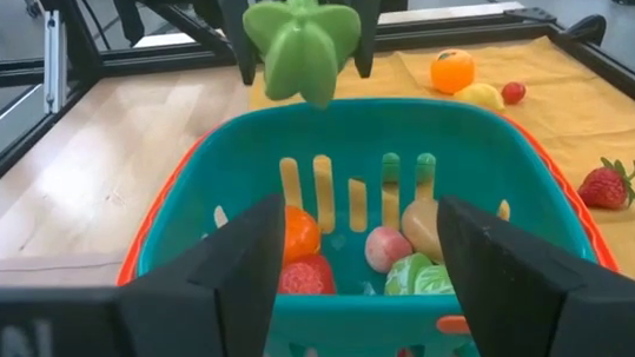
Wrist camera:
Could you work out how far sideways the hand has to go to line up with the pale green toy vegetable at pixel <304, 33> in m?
0.018 m to the left.
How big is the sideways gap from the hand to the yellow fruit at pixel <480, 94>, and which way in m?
0.152 m to the right.
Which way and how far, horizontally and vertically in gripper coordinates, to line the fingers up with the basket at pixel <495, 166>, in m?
0.105 m to the right; 0.041 m down.
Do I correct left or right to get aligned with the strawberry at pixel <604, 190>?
Right.
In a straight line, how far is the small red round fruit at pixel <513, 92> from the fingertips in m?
0.402 m.
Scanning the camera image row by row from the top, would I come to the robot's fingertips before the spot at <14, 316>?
Yes.
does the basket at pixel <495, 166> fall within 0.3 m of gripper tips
Yes.
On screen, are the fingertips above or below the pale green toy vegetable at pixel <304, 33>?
Below.
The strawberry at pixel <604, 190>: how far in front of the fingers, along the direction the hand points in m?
0.181 m.
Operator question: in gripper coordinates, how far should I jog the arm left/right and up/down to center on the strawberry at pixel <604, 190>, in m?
0.212 m to the right; 0.075 m down.
